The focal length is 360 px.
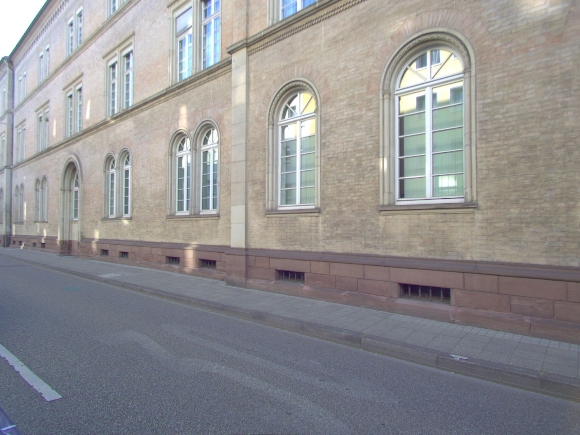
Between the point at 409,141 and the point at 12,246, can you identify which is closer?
the point at 409,141

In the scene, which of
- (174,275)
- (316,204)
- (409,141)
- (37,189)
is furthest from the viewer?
(37,189)

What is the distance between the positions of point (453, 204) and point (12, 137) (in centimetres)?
3198

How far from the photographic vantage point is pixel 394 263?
636 centimetres

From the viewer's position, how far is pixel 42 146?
2136cm

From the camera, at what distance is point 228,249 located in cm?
965

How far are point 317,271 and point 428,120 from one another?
337 centimetres

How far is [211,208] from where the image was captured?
34.8 ft

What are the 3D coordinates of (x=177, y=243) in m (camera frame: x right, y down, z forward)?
(-3.59, 0.81, 11.34)

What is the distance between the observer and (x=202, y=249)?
33.9 ft

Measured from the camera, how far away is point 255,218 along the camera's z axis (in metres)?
8.67

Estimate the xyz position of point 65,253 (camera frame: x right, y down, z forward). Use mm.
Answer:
(-12041, 1865, 18606)

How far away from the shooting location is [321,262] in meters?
7.32

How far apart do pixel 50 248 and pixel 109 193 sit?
762 centimetres

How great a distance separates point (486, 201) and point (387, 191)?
1.54 meters

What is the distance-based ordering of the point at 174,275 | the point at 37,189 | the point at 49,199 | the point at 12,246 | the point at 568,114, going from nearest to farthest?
the point at 568,114
the point at 174,275
the point at 49,199
the point at 37,189
the point at 12,246

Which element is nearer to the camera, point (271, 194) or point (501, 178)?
point (501, 178)

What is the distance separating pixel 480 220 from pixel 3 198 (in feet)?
108

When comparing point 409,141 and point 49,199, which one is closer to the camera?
point 409,141

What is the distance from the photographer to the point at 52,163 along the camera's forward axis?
19.9 metres

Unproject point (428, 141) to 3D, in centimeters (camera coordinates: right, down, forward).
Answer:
(234, -125, 631)

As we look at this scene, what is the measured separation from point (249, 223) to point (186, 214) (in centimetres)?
353

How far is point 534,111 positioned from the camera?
5.15m
